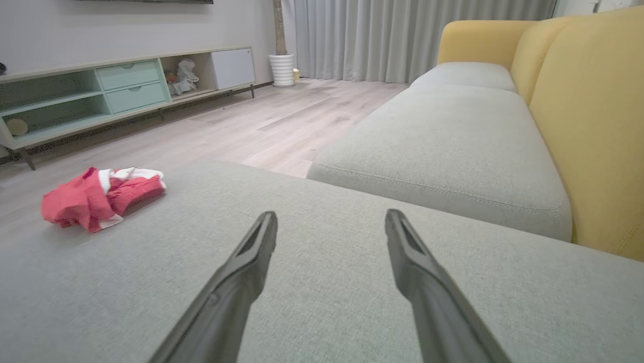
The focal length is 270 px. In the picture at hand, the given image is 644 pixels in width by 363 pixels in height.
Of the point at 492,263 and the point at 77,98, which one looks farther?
the point at 77,98

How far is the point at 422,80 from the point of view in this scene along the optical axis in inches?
64.83

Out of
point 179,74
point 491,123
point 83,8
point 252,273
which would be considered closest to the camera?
point 252,273

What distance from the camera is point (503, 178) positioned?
1.710 feet

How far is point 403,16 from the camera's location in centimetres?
330.4

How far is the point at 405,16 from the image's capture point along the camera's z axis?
3.28 meters

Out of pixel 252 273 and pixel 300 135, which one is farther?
pixel 300 135

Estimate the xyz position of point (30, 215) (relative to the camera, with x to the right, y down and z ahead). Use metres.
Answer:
(-1.280, 0.145, 1.127)

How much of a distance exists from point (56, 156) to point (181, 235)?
2.11m

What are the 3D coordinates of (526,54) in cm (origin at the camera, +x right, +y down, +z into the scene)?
(121.0, -75.3, 156.2)

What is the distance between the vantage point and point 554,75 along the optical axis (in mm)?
928

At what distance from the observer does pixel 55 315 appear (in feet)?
0.86

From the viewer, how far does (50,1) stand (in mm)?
1702

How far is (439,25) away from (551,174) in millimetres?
3319

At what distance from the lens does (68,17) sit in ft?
5.92

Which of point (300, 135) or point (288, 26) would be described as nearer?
point (300, 135)

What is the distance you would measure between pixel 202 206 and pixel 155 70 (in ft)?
7.09

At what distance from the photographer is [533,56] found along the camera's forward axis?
133.7cm

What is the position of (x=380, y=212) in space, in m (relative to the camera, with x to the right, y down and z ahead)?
(0.088, 0.046, 0.396)

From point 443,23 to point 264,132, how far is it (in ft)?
8.68

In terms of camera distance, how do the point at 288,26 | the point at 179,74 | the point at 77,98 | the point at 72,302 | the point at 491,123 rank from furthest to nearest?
1. the point at 288,26
2. the point at 179,74
3. the point at 77,98
4. the point at 491,123
5. the point at 72,302

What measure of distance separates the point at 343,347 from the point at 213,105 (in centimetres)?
294.1

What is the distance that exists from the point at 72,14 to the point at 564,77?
2.79 metres
